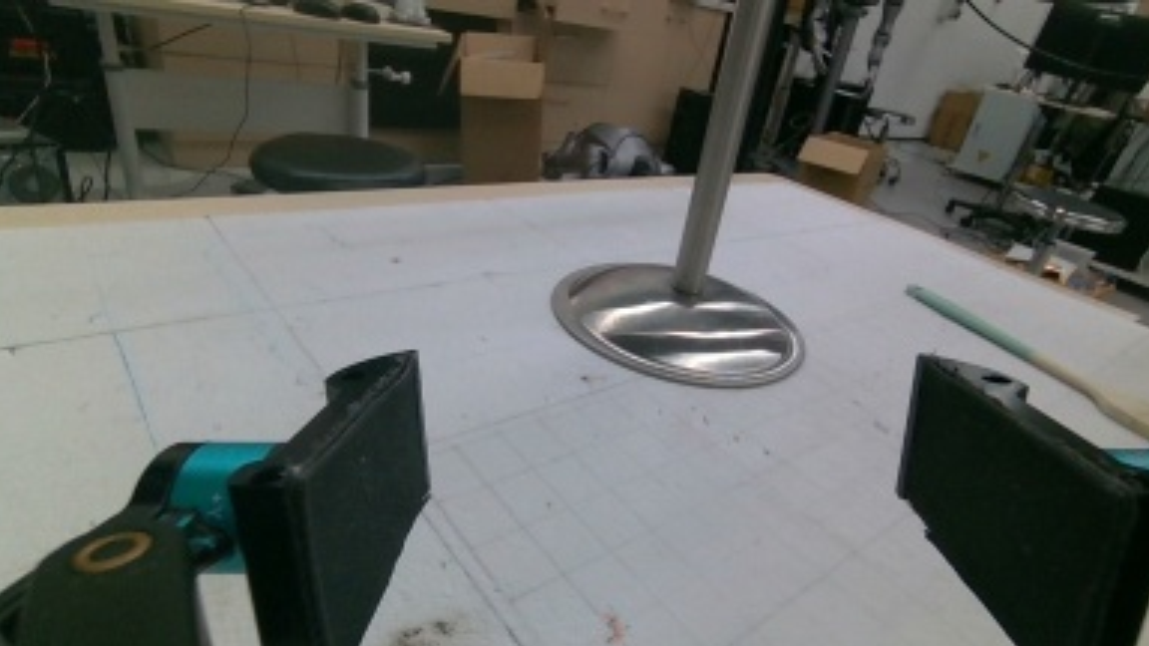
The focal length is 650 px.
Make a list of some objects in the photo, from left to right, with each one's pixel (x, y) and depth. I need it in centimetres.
- metal stand: [112, 64]; 157.9 cm
- white desk: [139, 100]; 167.6 cm
- black round stool: [285, 162]; 114.0 cm
- cardboard box: [501, 79]; 217.0 cm
- metal stand: [683, 324]; 35.5 cm
- cardboard box: [842, 165]; 288.6 cm
- cardboard box: [953, 118]; 430.3 cm
- black round stool: [1060, 210]; 197.6 cm

